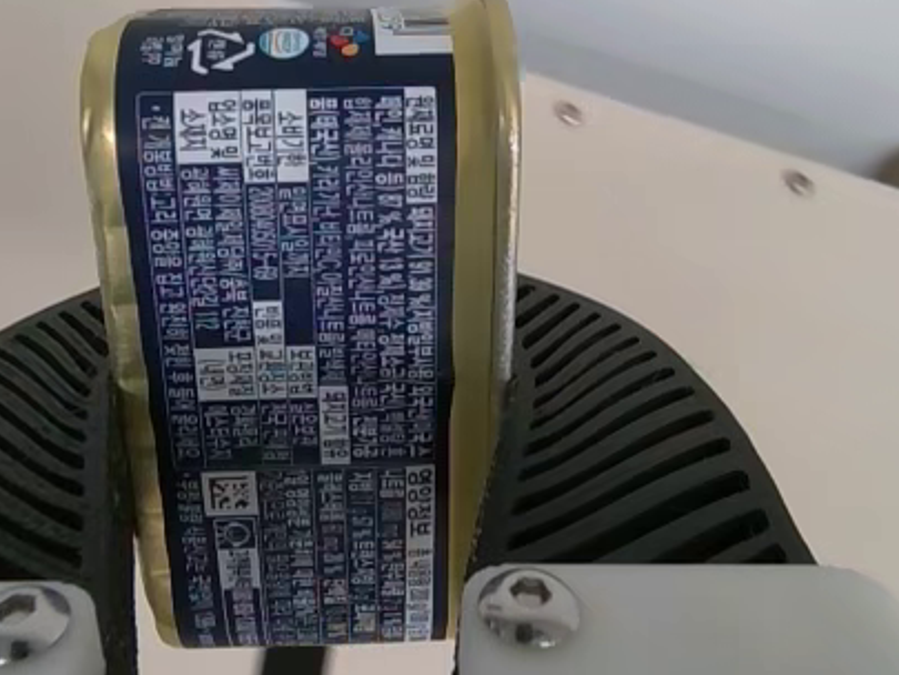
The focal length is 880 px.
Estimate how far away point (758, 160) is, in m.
0.481
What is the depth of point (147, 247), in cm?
9.3
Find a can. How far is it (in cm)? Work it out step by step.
Position in the image: (302, 169)
Opposite edges: (110, 337), (511, 311)
Size in pixels = √((511 - 110)² + (337 - 311)²) = 402 px
True size ≈ 4.4 cm
Depth = focal length · true size / size in pixels = 880 · 4.4 / 402 = 9.6 cm
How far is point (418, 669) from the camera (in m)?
0.325
